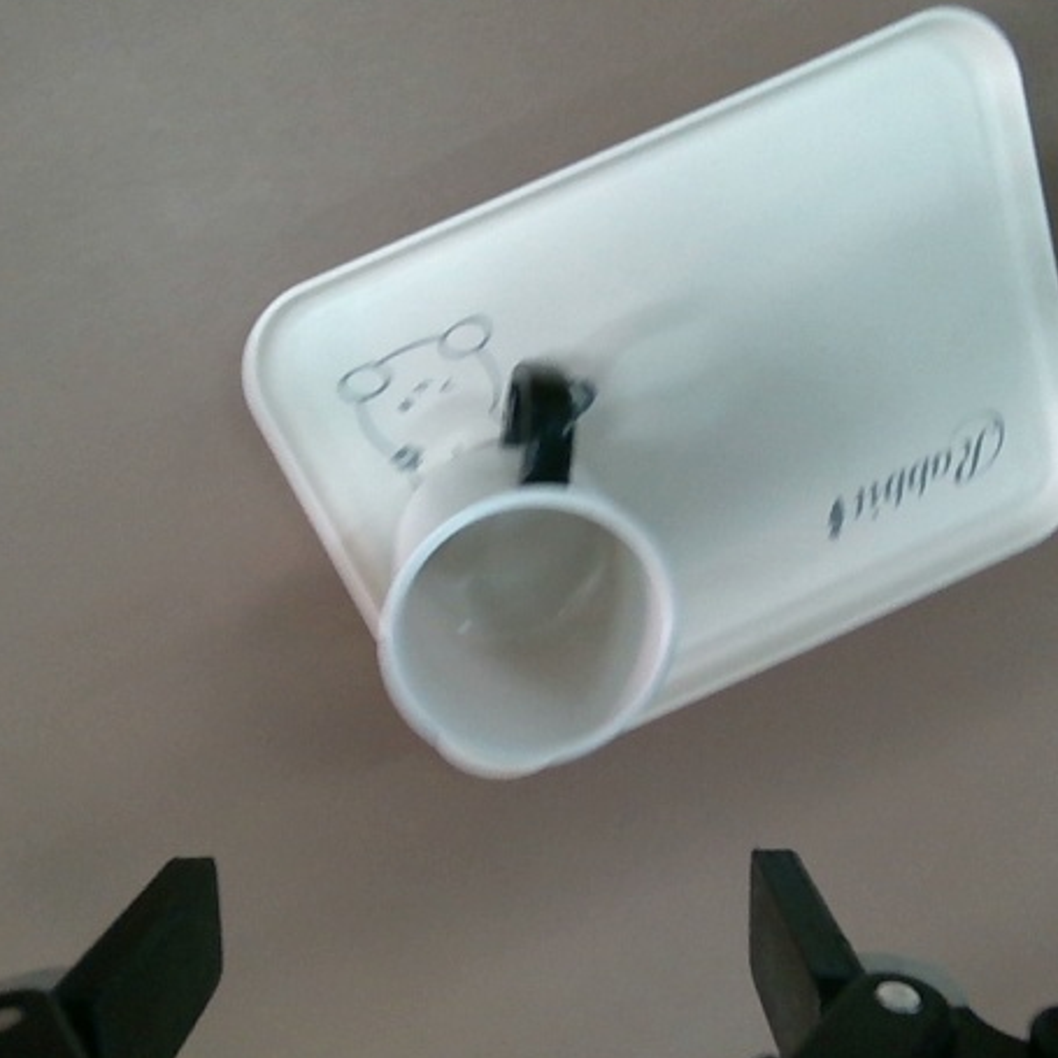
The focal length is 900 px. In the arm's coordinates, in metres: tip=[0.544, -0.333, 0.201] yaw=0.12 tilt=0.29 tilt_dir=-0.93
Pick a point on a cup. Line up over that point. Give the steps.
Cup: pixel (529, 624)
Where the gripper would land: (440, 519)
Gap right in the image ≈ 0.034 m
Gap up in the image ≈ -0.047 m
Image right, in the arm's axes = (cos(yaw), sin(yaw)) = (cos(0.12), sin(0.12)) = (0.993, 0.120)
Image up, in the arm's axes = (-sin(yaw), cos(yaw)) = (-0.120, 0.993)
Move = gap right × image right + gap up × image up = 0.034 × (0.993, 0.120) + (-0.047) × (-0.120, 0.993) = (0.039, -0.043) m
Goal = tip + move = (0.544, -0.333) + (0.039, -0.043) = (0.583, -0.376) m
Length of the move = √(0.039² + (-0.043)²) = 0.058 m
Lined up to begin with (within 0.02 m)? 0.058 ≥ 0.02, so no
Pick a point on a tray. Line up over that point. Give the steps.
Tray: pixel (912, 270)
Where the gripper would land: (440, 519)
Gap right in the image ≈ 0.192 m
Gap up in the image ≈ 0.089 m
Image right, in the arm's axes = (cos(yaw), sin(yaw)) = (cos(0.12), sin(0.12)) = (0.993, 0.120)
Image up, in the arm's axes = (-sin(yaw), cos(yaw)) = (-0.120, 0.993)
Move = gap right × image right + gap up × image up = 0.192 × (0.993, 0.120) + 0.089 × (-0.120, 0.993) = (0.180, 0.111) m
Goal = tip + move = (0.544, -0.333) + (0.180, 0.111) = (0.724, -0.222) m
Length of the move = √(0.180² + 0.111²) = 0.211 m
Lined up to begin with (within 0.02 m)? 0.211 ≥ 0.02, so no
